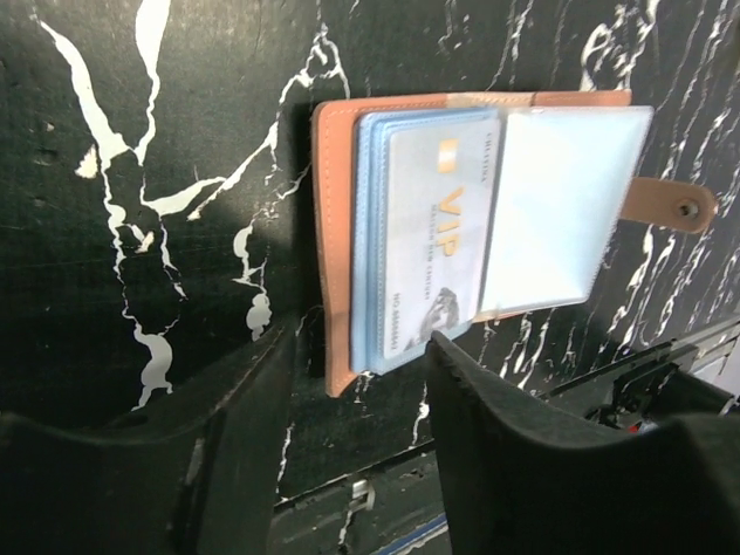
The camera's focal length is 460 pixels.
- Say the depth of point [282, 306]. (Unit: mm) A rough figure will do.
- 156 millimeters
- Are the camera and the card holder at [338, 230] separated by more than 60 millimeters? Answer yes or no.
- yes
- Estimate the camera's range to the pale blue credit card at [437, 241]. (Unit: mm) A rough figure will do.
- 171 millimeters
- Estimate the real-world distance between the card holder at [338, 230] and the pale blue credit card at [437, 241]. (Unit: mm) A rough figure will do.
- 43 millimeters
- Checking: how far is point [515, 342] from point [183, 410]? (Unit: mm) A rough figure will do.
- 221 millimeters
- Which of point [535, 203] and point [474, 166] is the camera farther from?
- point [535, 203]
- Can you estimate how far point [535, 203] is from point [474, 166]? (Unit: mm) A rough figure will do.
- 46 millimeters
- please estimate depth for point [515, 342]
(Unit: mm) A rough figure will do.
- 267 millimeters
